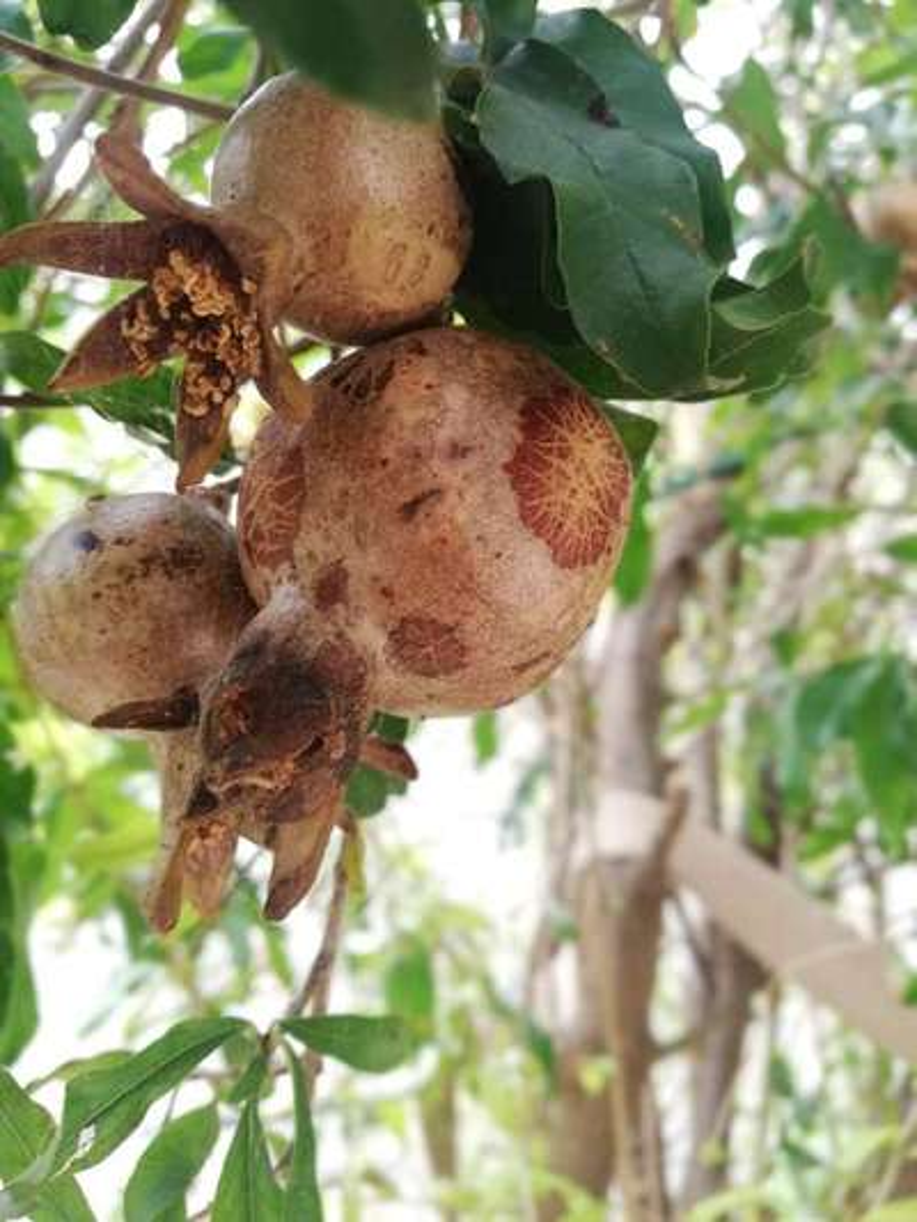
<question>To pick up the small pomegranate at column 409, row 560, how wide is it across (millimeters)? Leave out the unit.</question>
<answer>53</answer>
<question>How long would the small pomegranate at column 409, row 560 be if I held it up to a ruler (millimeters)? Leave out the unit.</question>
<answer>79</answer>
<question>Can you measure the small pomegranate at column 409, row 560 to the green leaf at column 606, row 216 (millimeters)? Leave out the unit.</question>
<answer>57</answer>
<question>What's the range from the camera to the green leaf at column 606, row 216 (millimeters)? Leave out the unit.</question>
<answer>355</answer>
